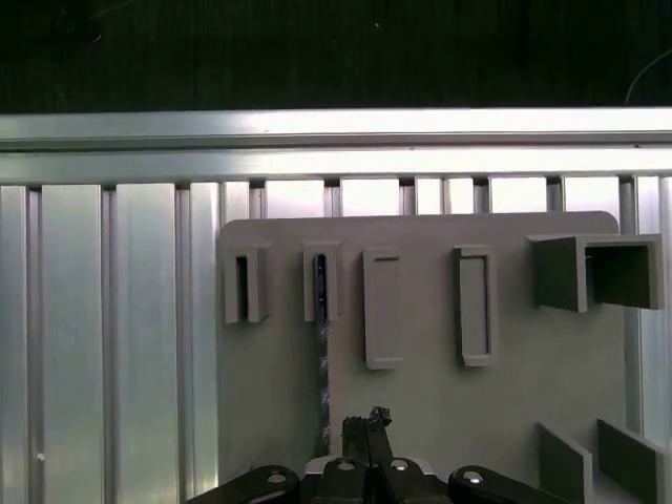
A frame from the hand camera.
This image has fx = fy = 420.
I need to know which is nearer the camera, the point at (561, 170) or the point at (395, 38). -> point at (561, 170)
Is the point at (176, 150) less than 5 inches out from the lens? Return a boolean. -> False
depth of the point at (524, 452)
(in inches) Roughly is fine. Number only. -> 8
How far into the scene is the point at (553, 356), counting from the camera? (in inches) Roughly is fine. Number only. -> 8
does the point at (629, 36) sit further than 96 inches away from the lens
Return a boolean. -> False
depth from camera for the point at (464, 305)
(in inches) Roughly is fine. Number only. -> 8
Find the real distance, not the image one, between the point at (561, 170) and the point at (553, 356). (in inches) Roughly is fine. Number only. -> 4
